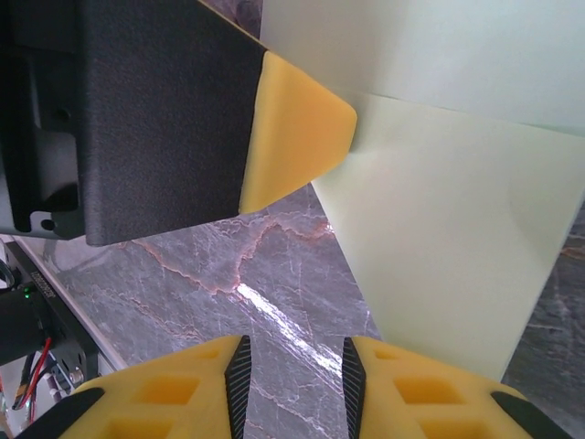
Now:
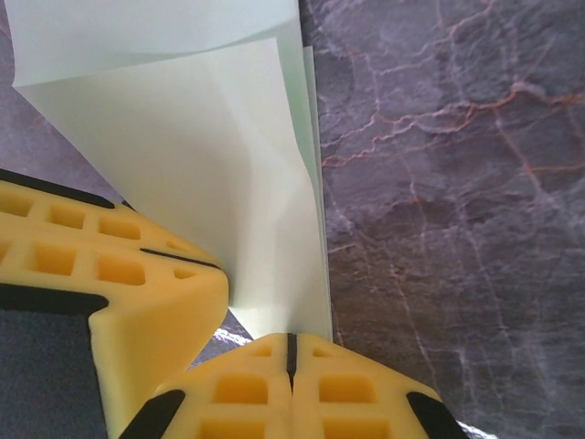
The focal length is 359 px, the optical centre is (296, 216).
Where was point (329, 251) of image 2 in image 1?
[528, 324]
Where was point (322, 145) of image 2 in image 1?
[569, 236]
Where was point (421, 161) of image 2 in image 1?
out of view
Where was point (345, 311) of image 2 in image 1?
[521, 378]
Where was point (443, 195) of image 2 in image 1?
out of view
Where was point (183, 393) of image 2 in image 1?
on the gripper
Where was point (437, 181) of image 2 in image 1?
out of view
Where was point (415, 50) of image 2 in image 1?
out of view
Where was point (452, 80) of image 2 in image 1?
out of view
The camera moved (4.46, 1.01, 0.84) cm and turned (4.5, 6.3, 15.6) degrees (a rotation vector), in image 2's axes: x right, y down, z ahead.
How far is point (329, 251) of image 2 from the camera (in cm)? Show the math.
Match in image 1: (528, 324)
Lens distortion: small
With the camera's turn undone = (528, 324) rotated by (-4.5, -6.3, -15.6) degrees = (502, 288)
Parallax in x = 502 - 329 = 173 px
Pixels from centre = 502 - 296 = 206 px
Depth = (focal length * move right - pixels from centre * move ahead) / parallax = (359 * 4.46 - 206 * 0.84) / 173 = (1601.14 - 173.04) / 173 = 1428.1 / 173 = 8.3 cm
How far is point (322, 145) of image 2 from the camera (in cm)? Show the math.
Match in image 1: (569, 236)
Lens distortion: small
With the camera's turn undone = (569, 236) rotated by (-4.5, -6.3, -15.6) degrees = (511, 198)
Parallax in x = 511 - 322 = 189 px
Pixels from centre = 511 - 296 = 215 px
Depth = (focal length * move right - pixels from centre * move ahead) / parallax = (359 * 4.46 - 215 * 0.84) / 189 = (1601.14 - 180.6) / 189 = 1420.54 / 189 = 7.5 cm
